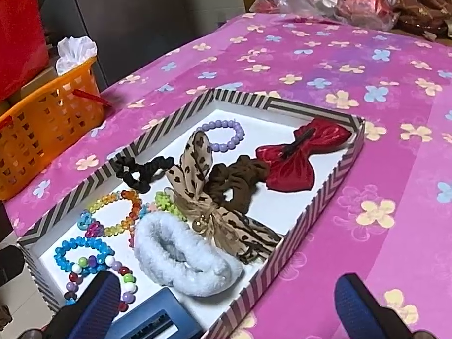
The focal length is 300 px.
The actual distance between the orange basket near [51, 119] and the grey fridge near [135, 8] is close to 97.5 cm.
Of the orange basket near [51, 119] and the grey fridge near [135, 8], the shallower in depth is the orange basket.
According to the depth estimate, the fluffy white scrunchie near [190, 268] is 20.7 cm from the camera.
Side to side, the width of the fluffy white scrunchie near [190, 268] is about 4.5 cm.
